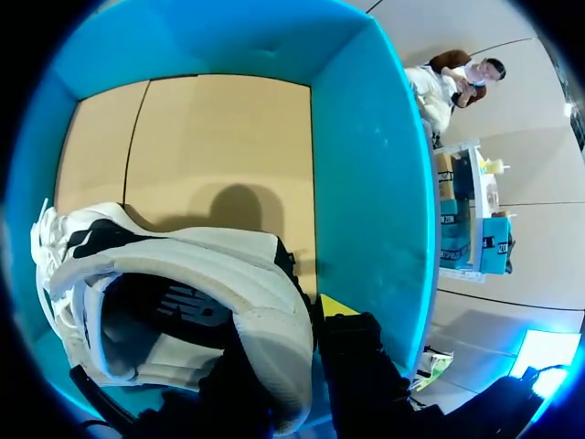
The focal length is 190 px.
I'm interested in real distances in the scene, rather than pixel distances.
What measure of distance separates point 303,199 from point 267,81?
0.155 metres

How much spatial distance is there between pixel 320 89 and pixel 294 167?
105 millimetres

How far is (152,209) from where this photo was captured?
142 millimetres

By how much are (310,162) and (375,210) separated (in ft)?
0.355

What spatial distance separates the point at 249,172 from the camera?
0.183 metres

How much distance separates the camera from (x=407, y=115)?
0.095m

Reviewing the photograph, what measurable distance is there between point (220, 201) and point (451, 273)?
1198mm

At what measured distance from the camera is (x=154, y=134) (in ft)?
0.450

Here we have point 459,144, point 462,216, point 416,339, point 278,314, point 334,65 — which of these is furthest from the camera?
point 462,216

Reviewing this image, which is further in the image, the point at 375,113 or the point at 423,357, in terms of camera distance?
the point at 423,357

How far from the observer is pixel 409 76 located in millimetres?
790

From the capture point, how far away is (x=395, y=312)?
0.366 ft

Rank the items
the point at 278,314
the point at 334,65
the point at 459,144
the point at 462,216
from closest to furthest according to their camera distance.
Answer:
the point at 278,314 → the point at 334,65 → the point at 459,144 → the point at 462,216

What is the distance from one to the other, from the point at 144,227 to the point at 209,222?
71 millimetres

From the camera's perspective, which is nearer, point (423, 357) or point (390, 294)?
point (390, 294)

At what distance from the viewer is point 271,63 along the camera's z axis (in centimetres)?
15.8

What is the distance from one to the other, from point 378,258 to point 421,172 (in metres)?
0.067

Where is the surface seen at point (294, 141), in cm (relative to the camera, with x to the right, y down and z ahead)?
(-1.2, -9.4, 20.1)

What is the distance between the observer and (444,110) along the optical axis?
0.887 metres

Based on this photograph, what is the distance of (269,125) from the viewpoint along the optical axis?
0.620ft

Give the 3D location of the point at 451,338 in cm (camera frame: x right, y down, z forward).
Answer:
(123.2, 96.5, 106.0)

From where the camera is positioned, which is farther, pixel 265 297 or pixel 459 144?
pixel 459 144

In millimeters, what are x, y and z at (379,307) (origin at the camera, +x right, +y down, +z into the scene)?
(55, 61, 126)
